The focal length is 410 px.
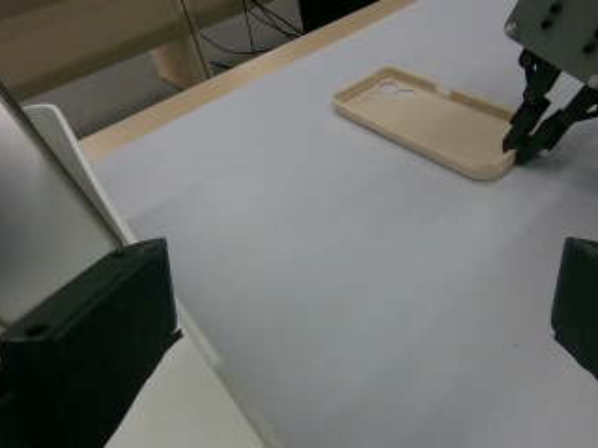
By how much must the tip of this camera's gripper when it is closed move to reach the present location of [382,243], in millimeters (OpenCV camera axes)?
(34, 5, 141)

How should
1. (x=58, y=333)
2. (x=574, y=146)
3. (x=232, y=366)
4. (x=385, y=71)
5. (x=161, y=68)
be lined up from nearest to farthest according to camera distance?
1. (x=58, y=333)
2. (x=232, y=366)
3. (x=574, y=146)
4. (x=385, y=71)
5. (x=161, y=68)

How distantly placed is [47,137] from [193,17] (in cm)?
154.4

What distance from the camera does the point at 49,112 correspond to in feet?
0.799

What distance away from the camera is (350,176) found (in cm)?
30.4

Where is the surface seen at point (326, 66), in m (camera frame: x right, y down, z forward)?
(0.030, -0.173, 0.442)

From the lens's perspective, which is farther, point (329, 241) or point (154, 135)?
point (154, 135)

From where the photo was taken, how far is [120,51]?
1.515 metres

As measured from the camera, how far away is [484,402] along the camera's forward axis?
0.177m

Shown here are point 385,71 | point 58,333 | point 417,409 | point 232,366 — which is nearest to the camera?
point 58,333

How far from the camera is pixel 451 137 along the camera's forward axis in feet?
1.031

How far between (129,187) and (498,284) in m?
0.285

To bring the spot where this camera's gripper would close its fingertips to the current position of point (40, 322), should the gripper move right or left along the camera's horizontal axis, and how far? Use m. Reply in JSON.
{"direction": "left", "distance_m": 0.057}

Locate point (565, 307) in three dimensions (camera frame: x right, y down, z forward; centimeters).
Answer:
(5.7, 1.8, 8.2)

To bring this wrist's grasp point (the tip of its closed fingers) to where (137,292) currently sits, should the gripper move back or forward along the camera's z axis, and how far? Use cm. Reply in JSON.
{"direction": "back", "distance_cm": 3.3}

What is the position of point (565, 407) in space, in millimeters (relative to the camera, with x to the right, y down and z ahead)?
(118, 81, 169)

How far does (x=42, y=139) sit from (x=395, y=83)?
0.294 meters

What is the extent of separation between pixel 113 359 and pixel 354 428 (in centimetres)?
14.0

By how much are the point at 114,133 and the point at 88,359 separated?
443 mm

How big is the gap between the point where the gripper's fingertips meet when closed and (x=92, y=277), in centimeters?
6.6

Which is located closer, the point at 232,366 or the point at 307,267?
the point at 232,366

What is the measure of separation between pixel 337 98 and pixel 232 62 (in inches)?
74.05

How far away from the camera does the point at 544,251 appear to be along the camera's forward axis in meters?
0.227

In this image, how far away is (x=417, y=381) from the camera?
189 millimetres

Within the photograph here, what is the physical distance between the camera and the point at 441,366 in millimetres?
192

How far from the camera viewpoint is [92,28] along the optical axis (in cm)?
142.7

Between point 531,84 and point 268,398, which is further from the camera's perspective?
point 531,84
